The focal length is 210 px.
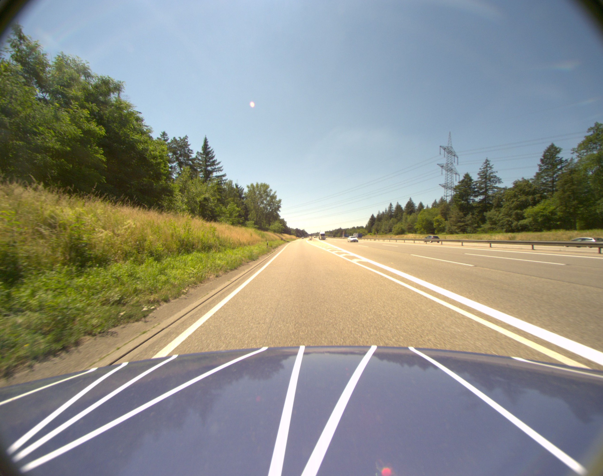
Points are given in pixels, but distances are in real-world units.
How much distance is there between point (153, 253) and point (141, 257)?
365 mm

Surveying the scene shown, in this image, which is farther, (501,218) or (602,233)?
(501,218)

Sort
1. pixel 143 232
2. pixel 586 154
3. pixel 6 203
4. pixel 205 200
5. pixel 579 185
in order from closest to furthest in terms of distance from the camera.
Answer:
pixel 6 203 < pixel 143 232 < pixel 205 200 < pixel 579 185 < pixel 586 154

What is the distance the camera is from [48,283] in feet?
13.8

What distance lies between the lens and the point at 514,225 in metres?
62.0

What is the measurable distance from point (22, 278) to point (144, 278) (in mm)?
2119

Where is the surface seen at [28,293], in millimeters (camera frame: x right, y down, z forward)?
(-4866, 945, 3760)

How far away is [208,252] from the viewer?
1182 centimetres

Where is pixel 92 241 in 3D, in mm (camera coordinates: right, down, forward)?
(-5524, 27, 5551)

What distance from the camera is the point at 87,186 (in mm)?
11350

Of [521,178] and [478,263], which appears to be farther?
[521,178]

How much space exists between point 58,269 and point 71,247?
66 centimetres

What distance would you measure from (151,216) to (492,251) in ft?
79.1

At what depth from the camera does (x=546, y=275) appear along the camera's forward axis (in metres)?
7.60

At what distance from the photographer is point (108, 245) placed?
598cm

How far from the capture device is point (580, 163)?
187 feet

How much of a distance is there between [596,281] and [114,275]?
13.9 m

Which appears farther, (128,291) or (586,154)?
(586,154)

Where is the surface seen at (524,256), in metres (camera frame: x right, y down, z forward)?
(13.80, 0.98, 13.19)

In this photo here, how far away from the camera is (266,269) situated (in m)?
10.9

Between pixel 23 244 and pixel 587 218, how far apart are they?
98.6m

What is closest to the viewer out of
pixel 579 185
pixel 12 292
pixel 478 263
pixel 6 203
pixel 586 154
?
pixel 12 292

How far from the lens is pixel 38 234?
5058 millimetres
